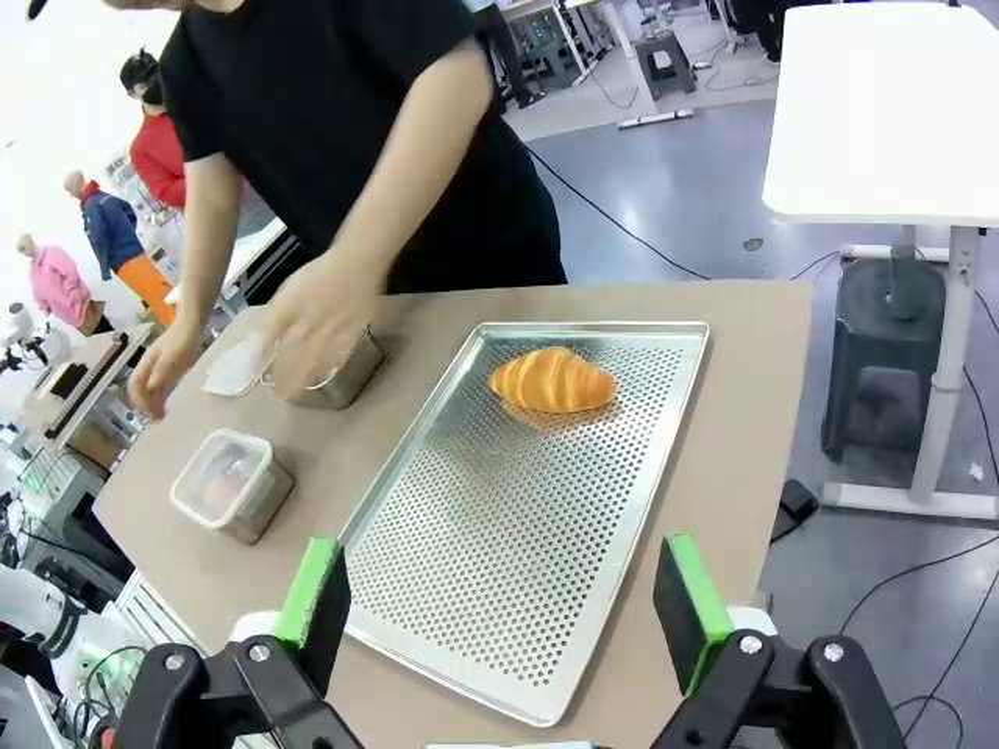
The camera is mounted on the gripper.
If someone assumed the croissant was exactly as large as the perforated tray at pixel (494, 531), would they overestimate or underestimate the size of the croissant? -> Overestimate
When packing a bag, which of the perforated tray at pixel (494, 531) or the croissant is the less bulky item to fit in? -> The croissant
